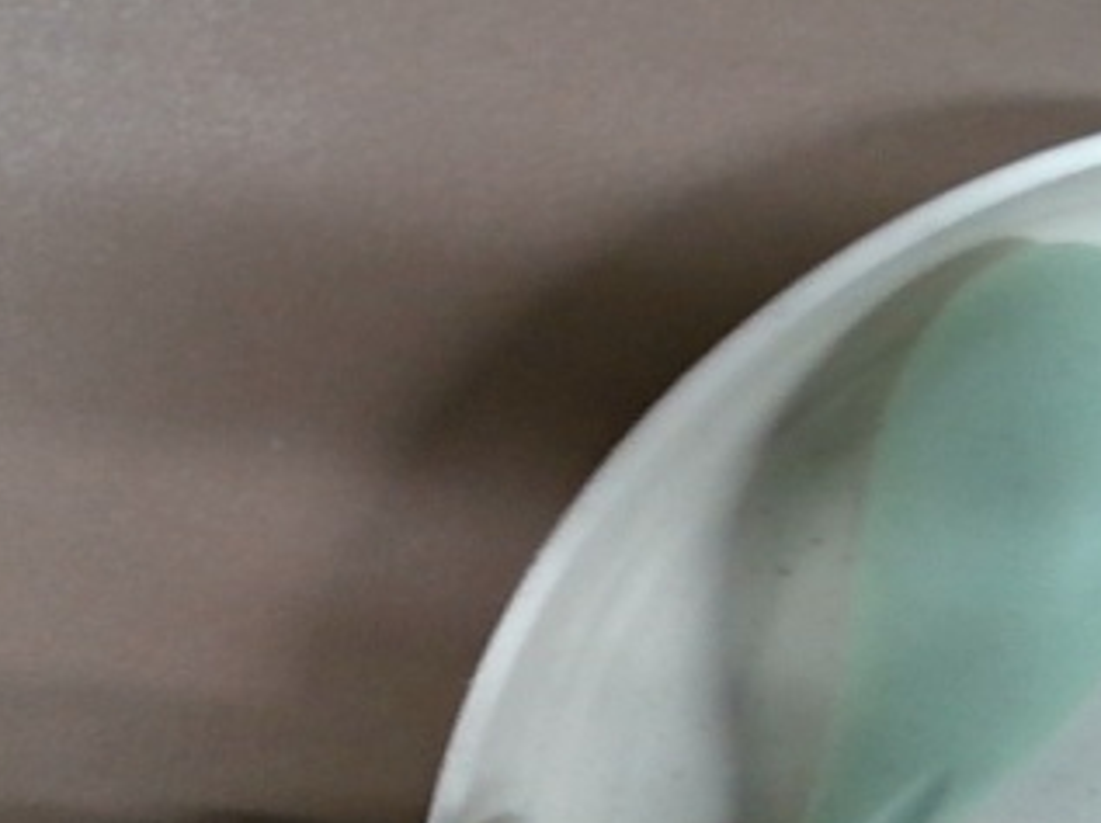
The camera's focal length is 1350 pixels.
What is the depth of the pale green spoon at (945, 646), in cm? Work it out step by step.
Physical span ≈ 2.9 cm
Edge pixels: (851, 621), (1093, 687)
Span in pixels = √((1093 - 851)² + (687 - 621)²) = 251 px
Depth = focal length · physical span / span in pixels = 1350 · 2.9 / 251 = 15.6 cm
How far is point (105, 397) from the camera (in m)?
0.164
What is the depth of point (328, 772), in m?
0.177
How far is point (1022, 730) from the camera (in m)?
0.160
